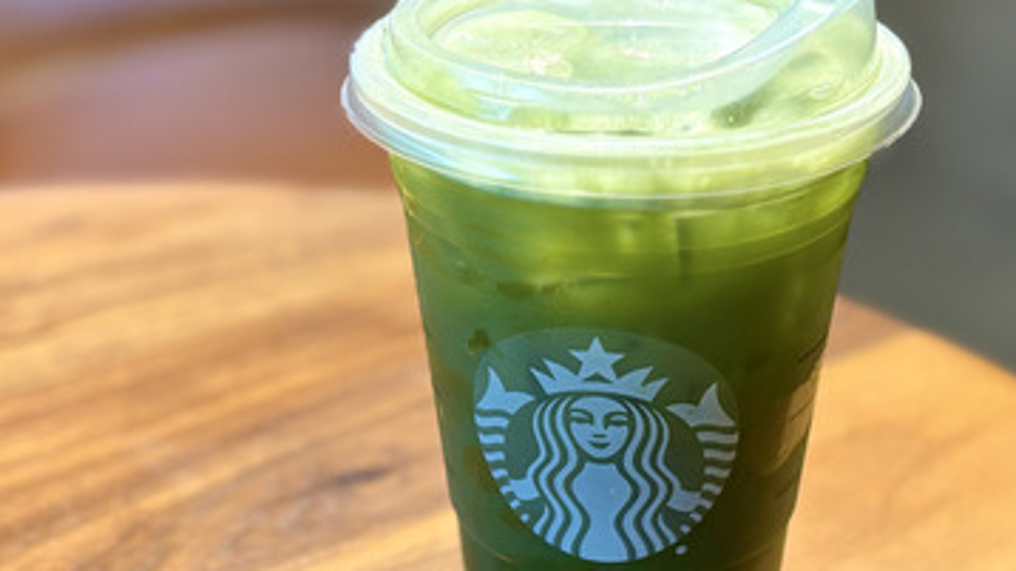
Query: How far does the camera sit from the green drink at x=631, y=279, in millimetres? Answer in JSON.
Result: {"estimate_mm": 389}
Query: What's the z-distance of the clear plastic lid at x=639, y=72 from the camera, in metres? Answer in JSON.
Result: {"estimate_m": 0.397}
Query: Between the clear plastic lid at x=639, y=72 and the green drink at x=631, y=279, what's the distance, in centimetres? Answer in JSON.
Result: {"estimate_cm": 3.8}
